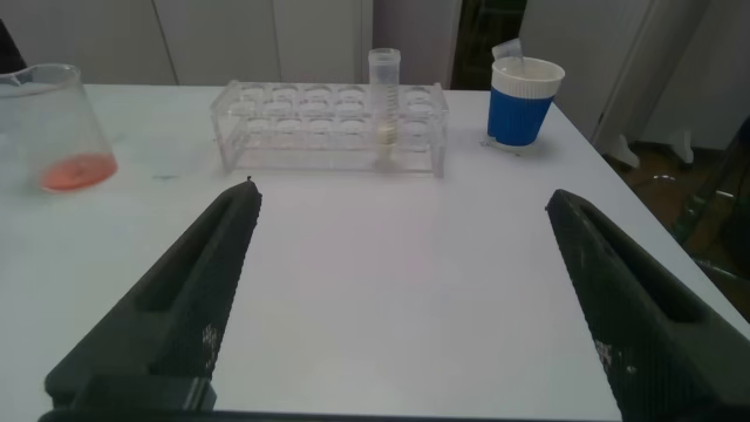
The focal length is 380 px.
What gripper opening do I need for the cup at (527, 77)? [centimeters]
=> It measures about 6.4 cm.
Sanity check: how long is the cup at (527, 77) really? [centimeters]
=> Around 10.3 cm long.
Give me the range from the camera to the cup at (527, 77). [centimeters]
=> The depth is 43.4 cm.
